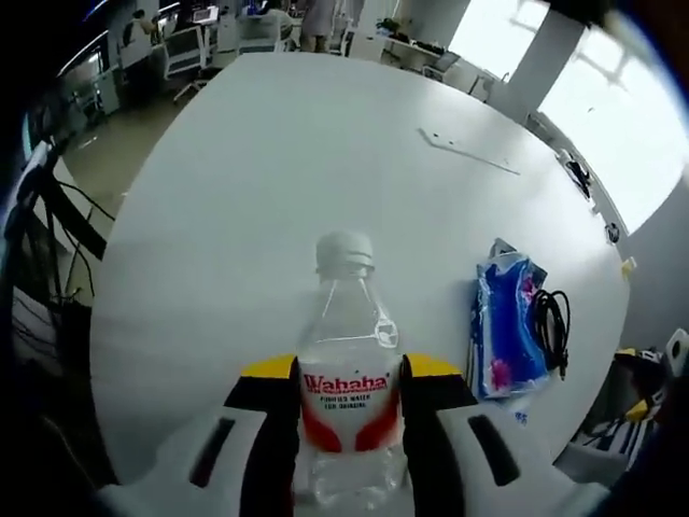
between point [446, 279] and point [436, 167] which is further from camera
point [436, 167]
Depth of point [439, 91] from the viewer in m? Just the number.
0.599
How much distance separates the camera from point [482, 284] in m? Just the number.
0.190
Checking: how far is point [512, 201] from my camera right now in m? Just the number.
0.333
